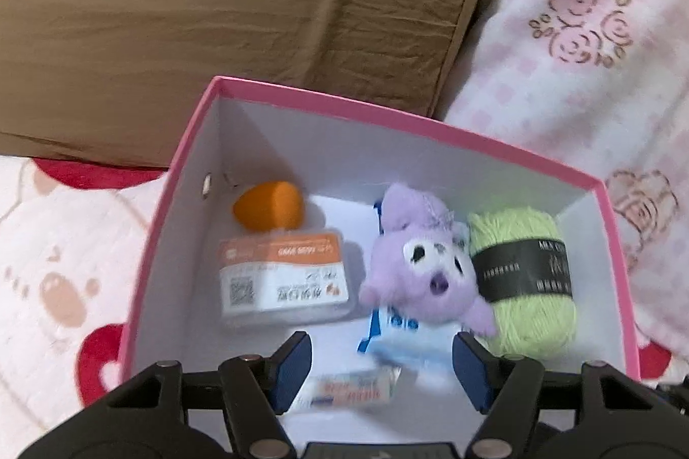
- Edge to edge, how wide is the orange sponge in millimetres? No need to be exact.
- Roughly 34 mm
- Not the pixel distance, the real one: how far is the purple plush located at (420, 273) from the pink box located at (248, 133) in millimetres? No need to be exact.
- Roughly 142 mm
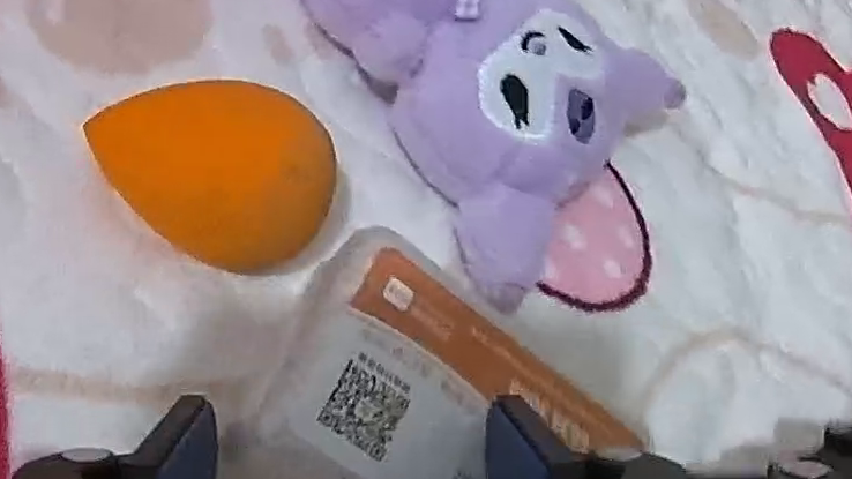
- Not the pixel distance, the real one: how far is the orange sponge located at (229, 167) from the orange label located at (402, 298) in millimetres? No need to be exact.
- Roughly 43 mm
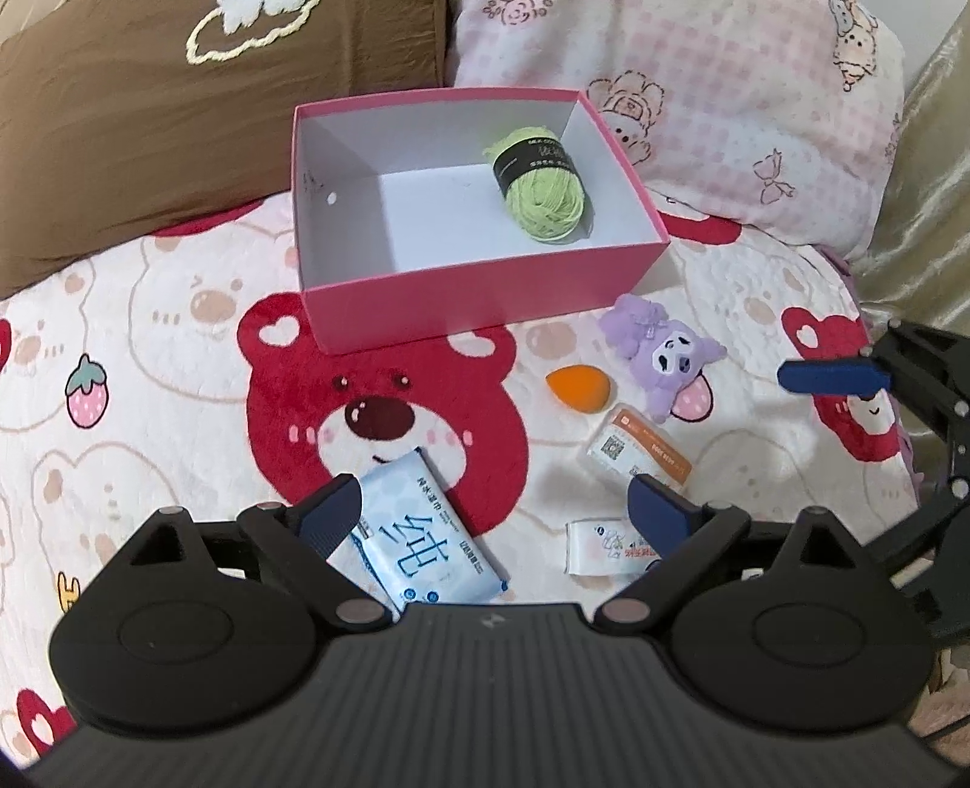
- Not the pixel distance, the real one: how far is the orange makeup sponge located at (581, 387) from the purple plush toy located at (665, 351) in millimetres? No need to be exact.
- Roughly 87 mm
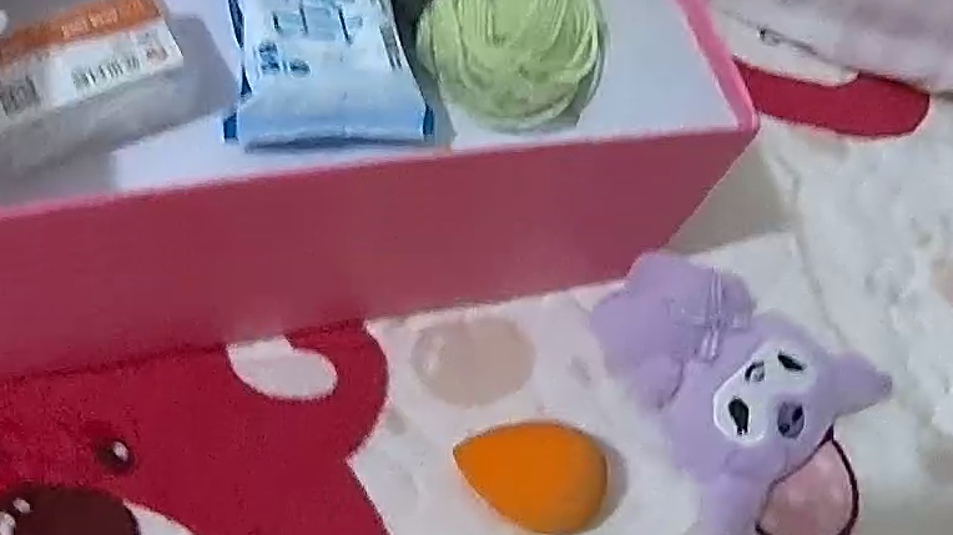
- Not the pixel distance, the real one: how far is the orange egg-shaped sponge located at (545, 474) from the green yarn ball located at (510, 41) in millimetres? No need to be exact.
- Roughly 171 mm
